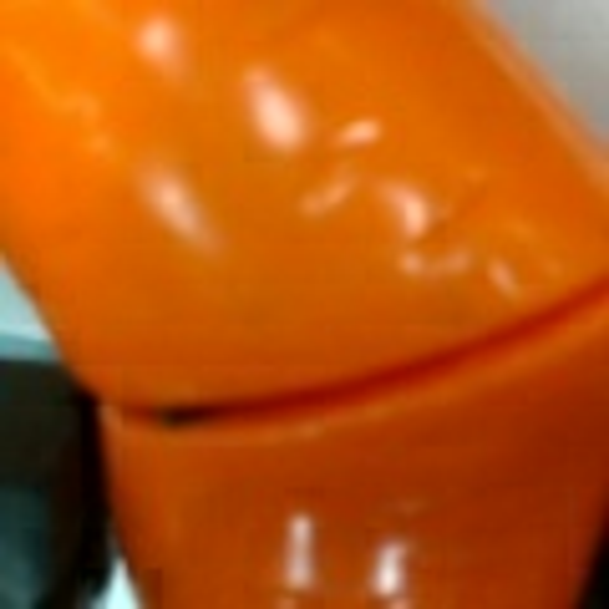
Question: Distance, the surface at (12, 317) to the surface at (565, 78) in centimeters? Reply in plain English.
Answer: 10.2 cm

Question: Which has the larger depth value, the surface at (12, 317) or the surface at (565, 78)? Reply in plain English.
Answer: Probably the surface at (12, 317).

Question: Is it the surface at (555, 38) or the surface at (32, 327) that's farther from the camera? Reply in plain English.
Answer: The surface at (32, 327) sits farther back.

